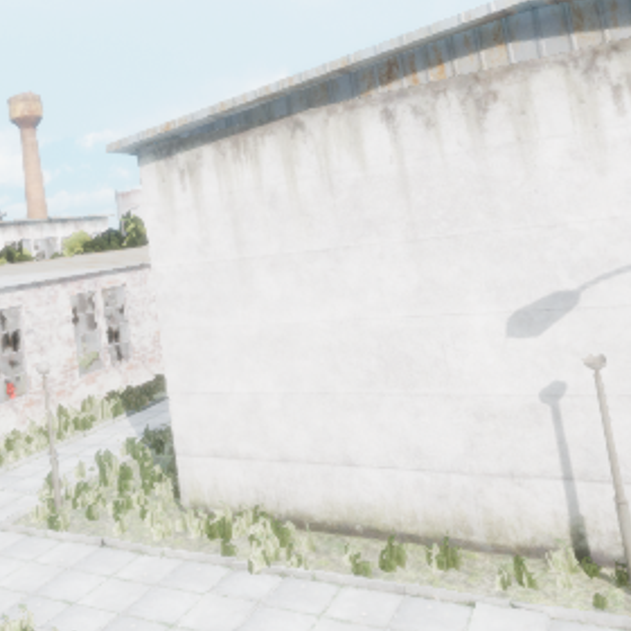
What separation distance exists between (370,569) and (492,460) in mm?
2706

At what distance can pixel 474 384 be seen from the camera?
536 inches

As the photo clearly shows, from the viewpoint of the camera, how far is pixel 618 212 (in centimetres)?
1234

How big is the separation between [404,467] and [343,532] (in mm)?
1839

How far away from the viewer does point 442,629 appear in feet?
38.6

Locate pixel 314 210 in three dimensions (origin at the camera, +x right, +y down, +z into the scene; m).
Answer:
(-0.07, -2.06, 14.10)

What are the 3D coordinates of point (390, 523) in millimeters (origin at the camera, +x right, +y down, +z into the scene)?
(1153, 3570, 14618)

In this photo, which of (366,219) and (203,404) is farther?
(203,404)

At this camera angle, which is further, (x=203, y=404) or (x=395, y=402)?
(x=203, y=404)

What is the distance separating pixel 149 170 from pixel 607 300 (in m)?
8.85

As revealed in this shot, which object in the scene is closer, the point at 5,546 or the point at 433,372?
the point at 433,372

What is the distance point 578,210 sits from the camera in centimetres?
1253

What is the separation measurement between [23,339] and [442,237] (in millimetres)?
17125

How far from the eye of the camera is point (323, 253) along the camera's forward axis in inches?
558

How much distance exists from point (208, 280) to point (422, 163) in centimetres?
497

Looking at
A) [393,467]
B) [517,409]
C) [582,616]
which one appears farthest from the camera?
[393,467]

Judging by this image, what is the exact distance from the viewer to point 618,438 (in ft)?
42.6

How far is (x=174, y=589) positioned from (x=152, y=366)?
19.5m

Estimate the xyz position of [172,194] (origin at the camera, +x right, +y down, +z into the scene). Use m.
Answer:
(-3.08, -2.59, 15.19)

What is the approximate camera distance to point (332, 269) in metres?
14.2

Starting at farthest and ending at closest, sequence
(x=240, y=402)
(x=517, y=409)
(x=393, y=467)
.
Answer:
(x=240, y=402) → (x=393, y=467) → (x=517, y=409)

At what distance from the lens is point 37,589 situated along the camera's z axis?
13337mm

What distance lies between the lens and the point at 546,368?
13160mm
